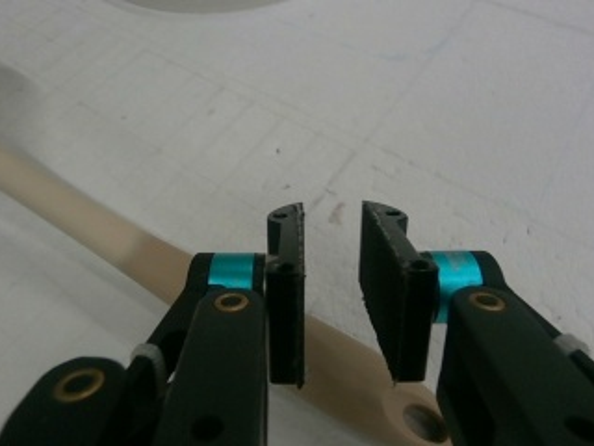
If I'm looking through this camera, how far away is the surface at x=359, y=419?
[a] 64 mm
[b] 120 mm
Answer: [b]
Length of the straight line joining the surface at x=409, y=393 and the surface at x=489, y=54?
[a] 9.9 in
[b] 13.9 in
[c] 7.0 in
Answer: [c]
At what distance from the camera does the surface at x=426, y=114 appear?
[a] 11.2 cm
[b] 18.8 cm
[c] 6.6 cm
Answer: [b]
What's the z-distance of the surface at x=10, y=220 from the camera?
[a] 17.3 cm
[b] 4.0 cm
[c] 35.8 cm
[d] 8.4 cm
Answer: [a]
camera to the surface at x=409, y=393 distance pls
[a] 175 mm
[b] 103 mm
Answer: [b]
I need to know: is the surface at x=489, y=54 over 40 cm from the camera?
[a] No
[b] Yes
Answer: [a]
